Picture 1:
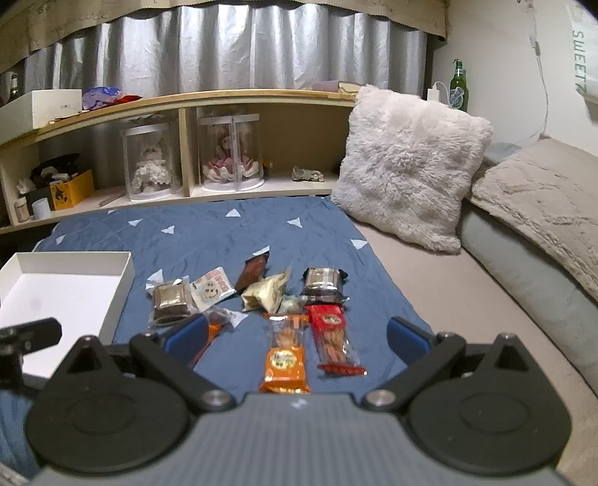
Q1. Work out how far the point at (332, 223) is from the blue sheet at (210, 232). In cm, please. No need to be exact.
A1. About 28 centimeters.

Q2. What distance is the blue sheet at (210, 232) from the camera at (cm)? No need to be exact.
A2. About 60 centimeters.

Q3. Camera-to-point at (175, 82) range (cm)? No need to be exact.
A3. About 79 centimeters.

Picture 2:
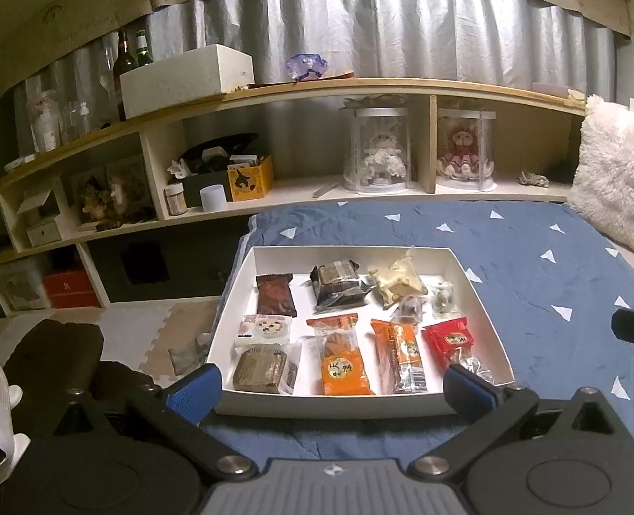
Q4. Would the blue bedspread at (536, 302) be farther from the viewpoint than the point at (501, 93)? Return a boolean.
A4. False

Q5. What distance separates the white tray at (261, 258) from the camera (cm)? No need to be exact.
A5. About 53 centimeters.

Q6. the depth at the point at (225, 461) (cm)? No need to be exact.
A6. About 6 centimeters.

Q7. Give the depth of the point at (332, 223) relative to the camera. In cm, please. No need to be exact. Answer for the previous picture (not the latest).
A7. About 66 centimeters.

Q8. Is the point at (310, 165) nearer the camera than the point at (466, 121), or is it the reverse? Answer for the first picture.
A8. The point at (466, 121).

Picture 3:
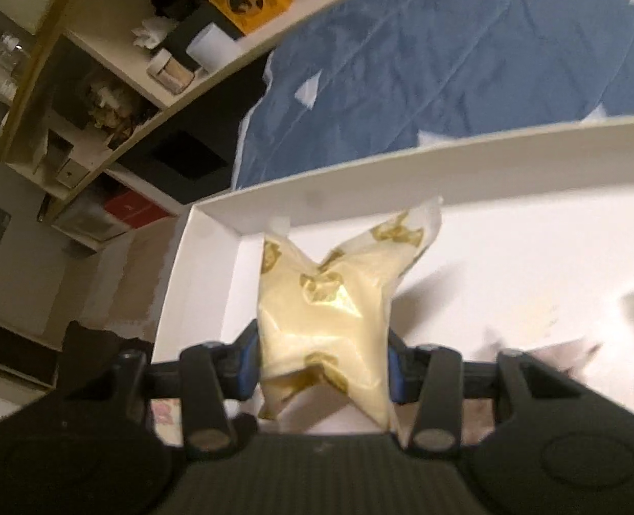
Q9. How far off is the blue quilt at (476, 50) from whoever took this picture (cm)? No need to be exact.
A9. About 23 centimeters.

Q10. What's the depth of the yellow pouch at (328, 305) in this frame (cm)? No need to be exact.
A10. About 13 centimeters.

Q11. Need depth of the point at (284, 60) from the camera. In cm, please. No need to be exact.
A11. About 40 centimeters.

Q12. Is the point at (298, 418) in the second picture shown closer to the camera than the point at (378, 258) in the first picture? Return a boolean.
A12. True

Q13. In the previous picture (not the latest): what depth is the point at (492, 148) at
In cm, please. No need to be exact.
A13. About 77 centimeters.

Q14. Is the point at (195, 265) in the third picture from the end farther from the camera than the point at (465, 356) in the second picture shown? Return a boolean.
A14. True

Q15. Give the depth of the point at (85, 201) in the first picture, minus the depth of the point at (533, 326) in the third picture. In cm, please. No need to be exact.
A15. 57 centimeters.

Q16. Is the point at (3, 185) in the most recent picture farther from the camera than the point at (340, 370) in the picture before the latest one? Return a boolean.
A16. True

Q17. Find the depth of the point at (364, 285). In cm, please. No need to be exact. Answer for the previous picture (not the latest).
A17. About 47 centimeters.

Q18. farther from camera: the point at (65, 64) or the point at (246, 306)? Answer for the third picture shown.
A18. The point at (65, 64).

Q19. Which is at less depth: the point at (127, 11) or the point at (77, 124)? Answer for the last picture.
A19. The point at (127, 11).

